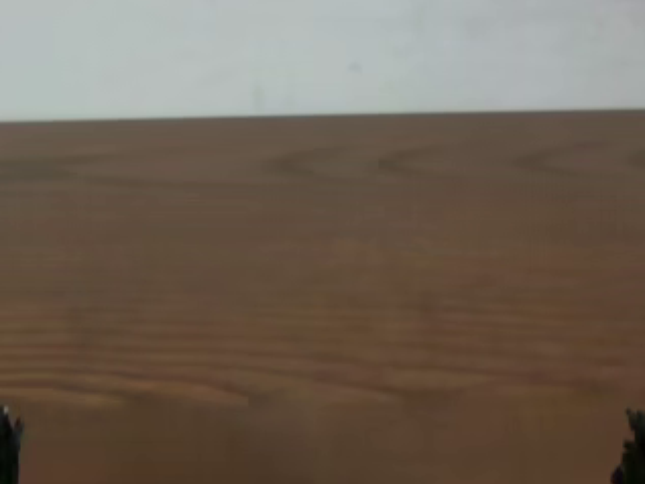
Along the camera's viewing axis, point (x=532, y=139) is 569 mm out.
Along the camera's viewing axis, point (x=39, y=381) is 337 mm out.
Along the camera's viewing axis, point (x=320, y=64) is 596 mm out.
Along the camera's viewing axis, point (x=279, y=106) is 618 mm out.
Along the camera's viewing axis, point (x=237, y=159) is 545 mm out.
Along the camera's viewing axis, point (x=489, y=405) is 321 mm out.
